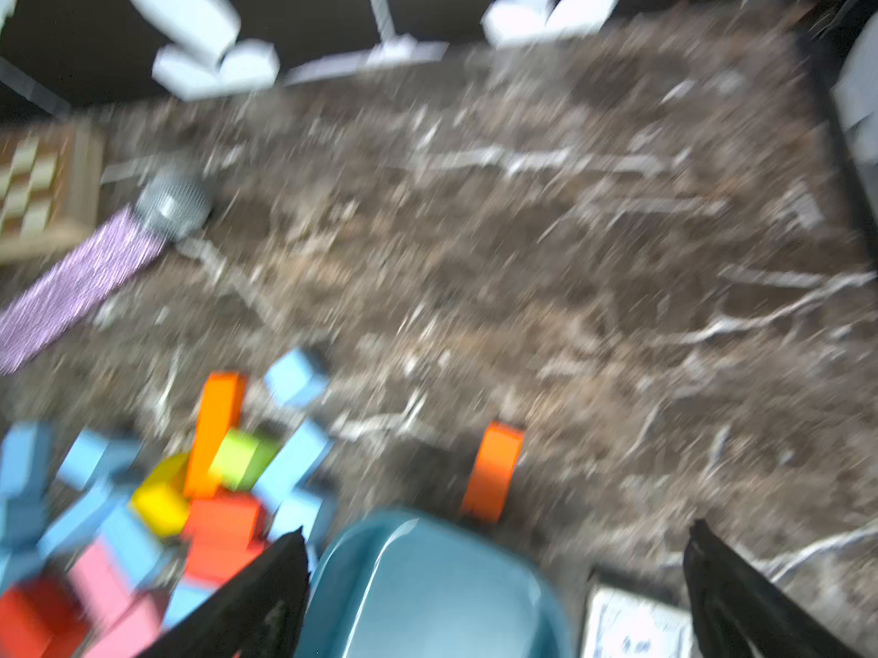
Q1. Determine the axial distance between the fingertips and the orange block at column 226, row 385. Use centimetres. Reply in plain English.
A1. The axial distance from the jaws to the orange block at column 226, row 385 is 20.8 cm.

Q2. Work out how far left or right the light-blue cube at column 296, row 378 is from the claw. Use centimetres. Reply in plain English.
A2. Taken left-right from the claw, the light-blue cube at column 296, row 378 is located 16.3 cm to the left.

Q3. With 30 cm more along my pointing direction, would I still be short of the light-blue cube at column 296, row 378? Write 1 for yes and 0 for no.
A3. 0

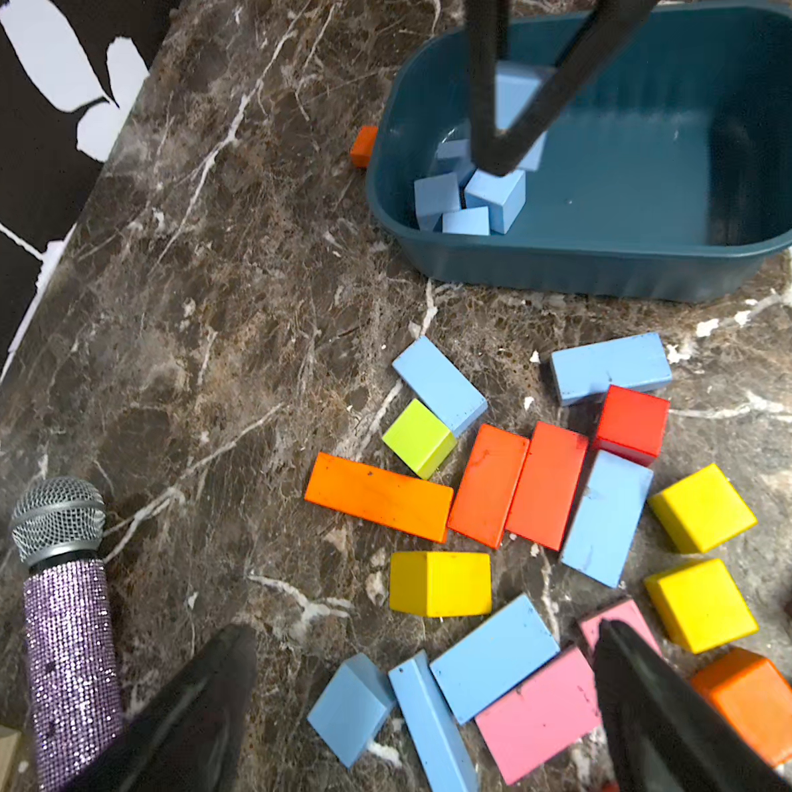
Q4. Determine the axial distance between the fingertips and the yellow cube at column 699, row 602. Use centimetres. Reply in plain English.
A4. The axial distance from the jaws to the yellow cube at column 699, row 602 is 7.2 cm.

Q5. Work out how far left or right the yellow cube at column 699, row 602 is from the claw. Use centimetres. Reply in plain English.
A5. Taken left-right from the claw, the yellow cube at column 699, row 602 is located 12.5 cm to the right.

Q6. With 4.4 cm more along my pointing direction, would I still be short of the pink block at column 544, row 715? Write 1 for yes and 0 for no.
A6. 1

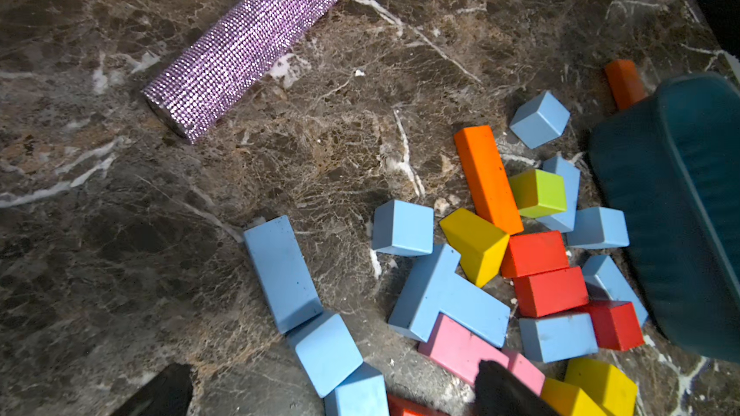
Q7. Determine the axial distance between the fingertips and the blue cube at column 539, row 121. Use centimetres. Reply in plain English.
A7. The axial distance from the jaws to the blue cube at column 539, row 121 is 19.8 cm.

Q8. Work out how far left or right the red block at column 554, row 291 is from the claw. Use centimetres. Reply in plain English.
A8. Taken left-right from the claw, the red block at column 554, row 291 is located 17.9 cm to the right.

Q9. With 1 cm more along my pointing direction, would I still be short of the blue block at column 356, row 414? Write 1 for yes and 0 for no.
A9. 1

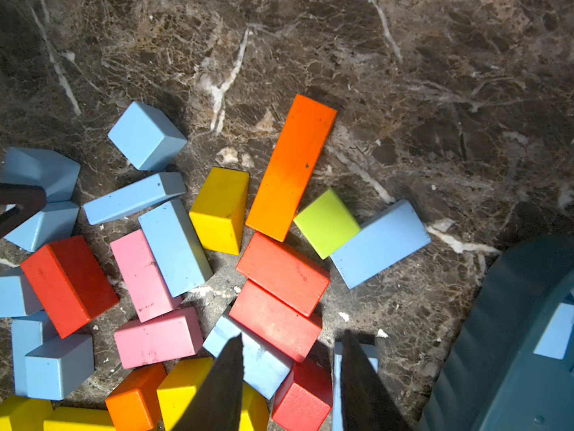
Q10. Determine the axial distance between the fingertips and the orange bar at column 310, row 117. Use centimetres. Reply in plain English.
A10. The axial distance from the jaws to the orange bar at column 310, row 117 is 11.7 cm.

Q11. Work out how far left or right the red block at column 62, row 270 is from the claw. Use centimetres. Reply in plain English.
A11. Taken left-right from the claw, the red block at column 62, row 270 is located 16.1 cm to the left.

Q12. With 15 cm more along my pointing direction, would I still be short of the red block at column 62, row 270? Write 1 for yes and 0 for no.
A12. 0

